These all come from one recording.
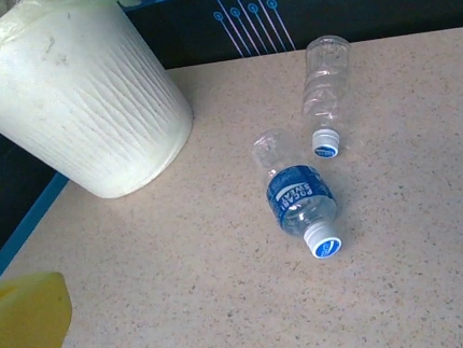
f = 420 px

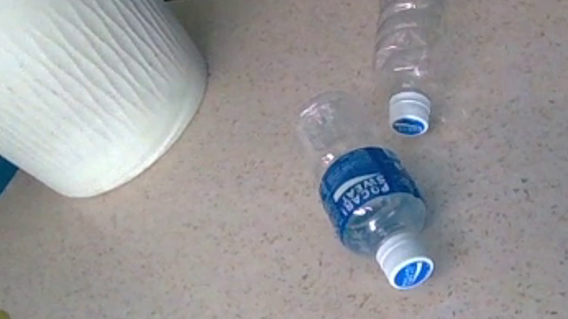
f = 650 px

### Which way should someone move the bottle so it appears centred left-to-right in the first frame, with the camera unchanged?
Left

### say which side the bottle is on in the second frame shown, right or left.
Right

